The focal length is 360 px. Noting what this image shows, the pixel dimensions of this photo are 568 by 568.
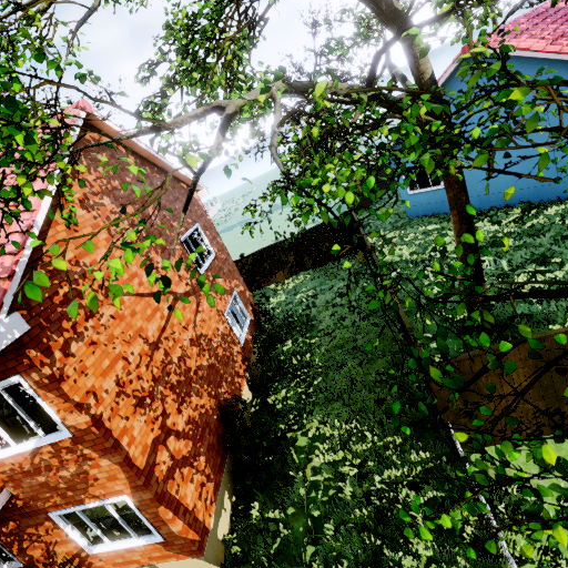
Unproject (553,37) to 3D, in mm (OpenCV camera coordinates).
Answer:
(9616, -8878, 13552)

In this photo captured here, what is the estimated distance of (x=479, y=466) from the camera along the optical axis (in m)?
2.88

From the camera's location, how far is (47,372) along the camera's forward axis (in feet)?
17.4

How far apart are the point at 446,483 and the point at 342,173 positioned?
6.30 meters

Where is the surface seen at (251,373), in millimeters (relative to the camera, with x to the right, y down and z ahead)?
(-1205, 3197, 12629)

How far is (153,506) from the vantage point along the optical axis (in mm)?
6509

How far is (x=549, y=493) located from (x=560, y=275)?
10.7 meters

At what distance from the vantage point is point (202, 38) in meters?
7.18

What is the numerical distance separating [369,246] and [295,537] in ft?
29.5

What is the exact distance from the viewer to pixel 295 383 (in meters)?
11.8

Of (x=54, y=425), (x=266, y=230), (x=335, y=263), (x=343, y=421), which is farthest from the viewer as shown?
(x=266, y=230)

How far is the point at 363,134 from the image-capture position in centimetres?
335

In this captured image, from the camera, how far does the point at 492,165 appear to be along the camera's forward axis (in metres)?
3.73

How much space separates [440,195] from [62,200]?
17427 millimetres

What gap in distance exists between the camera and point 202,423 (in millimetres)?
8705

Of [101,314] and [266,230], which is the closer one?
[101,314]

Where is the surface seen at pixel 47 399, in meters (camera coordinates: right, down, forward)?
(-3.90, 1.91, 5.56)

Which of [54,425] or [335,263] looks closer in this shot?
[54,425]

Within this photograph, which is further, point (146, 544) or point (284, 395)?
point (284, 395)

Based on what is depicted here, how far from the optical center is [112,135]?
31.0ft

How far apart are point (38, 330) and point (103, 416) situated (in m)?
1.86

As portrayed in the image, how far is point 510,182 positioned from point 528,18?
699 centimetres

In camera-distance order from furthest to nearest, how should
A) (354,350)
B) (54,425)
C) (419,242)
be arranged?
(419,242), (354,350), (54,425)
